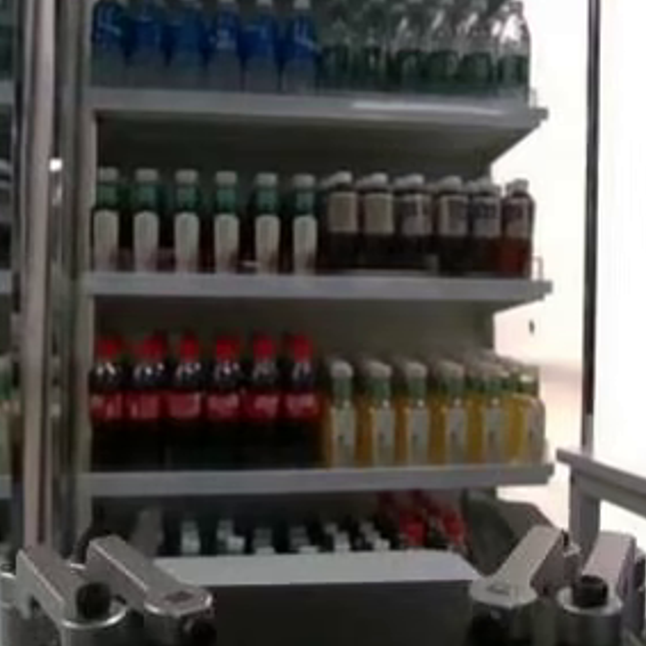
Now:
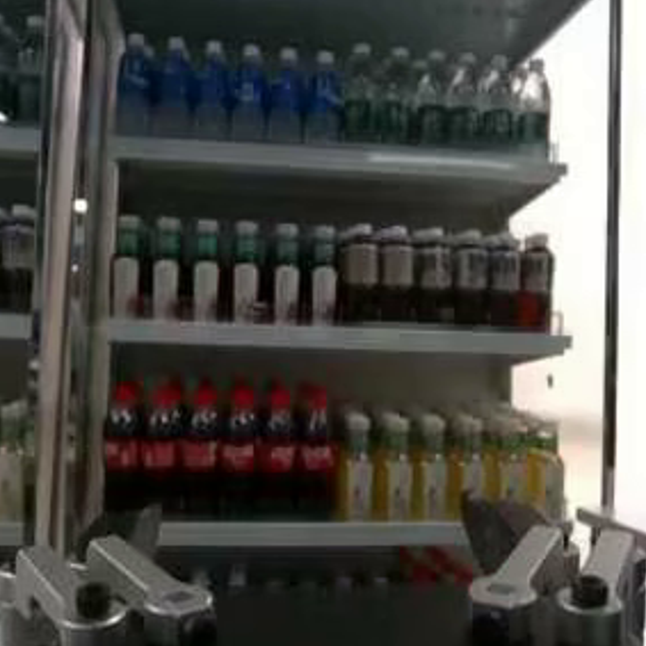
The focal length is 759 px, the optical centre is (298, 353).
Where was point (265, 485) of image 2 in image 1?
[250, 433]
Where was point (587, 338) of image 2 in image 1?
[567, 283]
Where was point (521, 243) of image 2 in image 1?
[502, 189]
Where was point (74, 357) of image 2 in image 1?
[57, 312]
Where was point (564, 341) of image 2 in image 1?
[545, 286]
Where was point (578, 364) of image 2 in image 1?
[559, 309]
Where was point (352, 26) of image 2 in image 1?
out of view
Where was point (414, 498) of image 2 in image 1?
[397, 443]
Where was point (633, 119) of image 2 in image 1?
[615, 63]
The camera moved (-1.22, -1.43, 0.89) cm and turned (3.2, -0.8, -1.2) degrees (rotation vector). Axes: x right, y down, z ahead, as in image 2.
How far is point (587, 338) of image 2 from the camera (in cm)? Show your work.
Match in image 1: (567, 283)
Lens distortion: small
Corrected for the turn = (567, 283) rotated by (-3.2, 0.8, 1.2) degrees = (579, 331)
Shift in x = 579 - 587 = -8 px, too small to triangulate
Depth ≈ 188.5 cm
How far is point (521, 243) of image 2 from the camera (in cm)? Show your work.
Match in image 1: (502, 189)
Lens distortion: small
Corrected for the turn = (502, 189) rotated by (-3.2, 0.8, 1.2) degrees = (514, 237)
Shift in x = 514 - 521 = -7 px, too small to triangulate
Depth ≈ 145.0 cm
